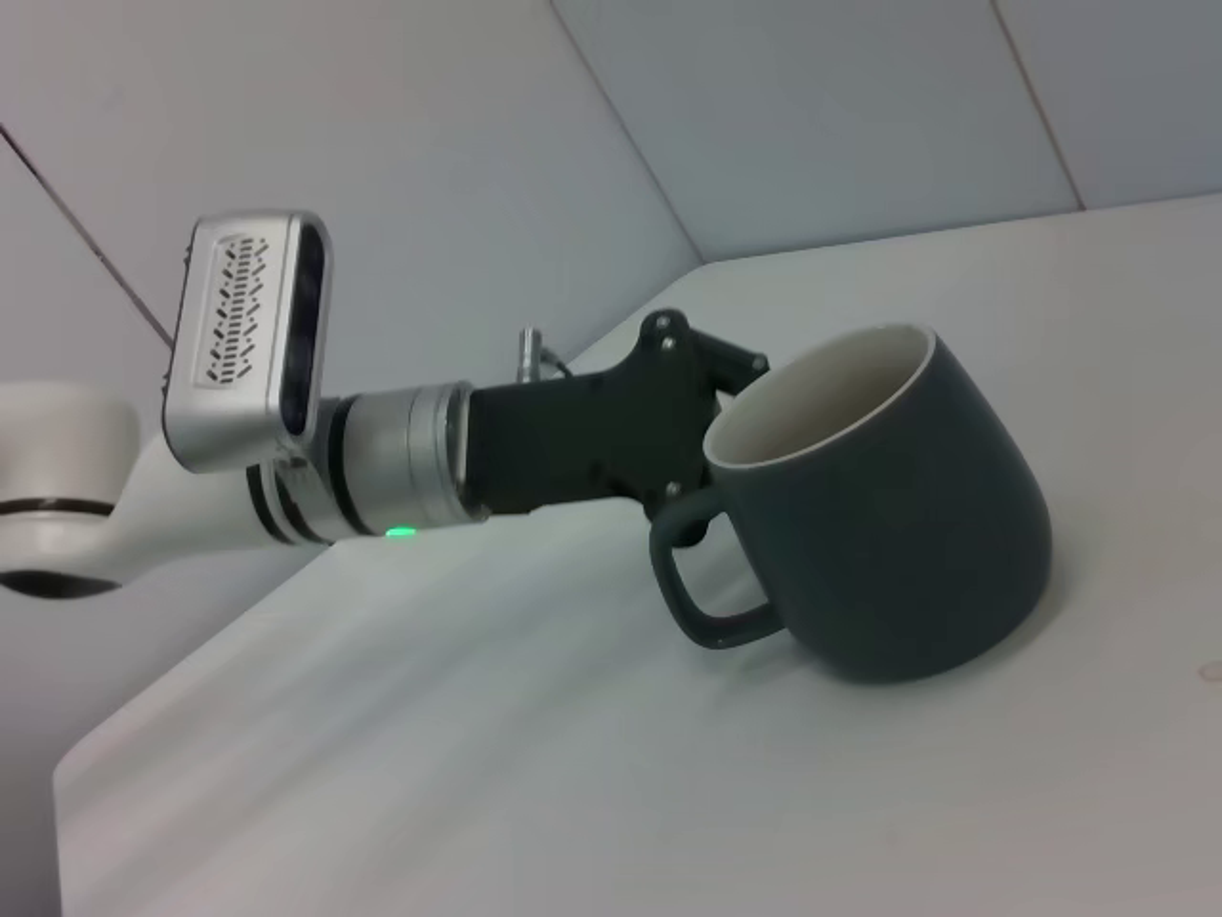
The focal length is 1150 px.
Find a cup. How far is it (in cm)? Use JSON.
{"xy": [898, 516], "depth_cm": 34.0}
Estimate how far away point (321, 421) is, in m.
0.433
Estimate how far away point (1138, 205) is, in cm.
57.8
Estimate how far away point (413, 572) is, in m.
0.700
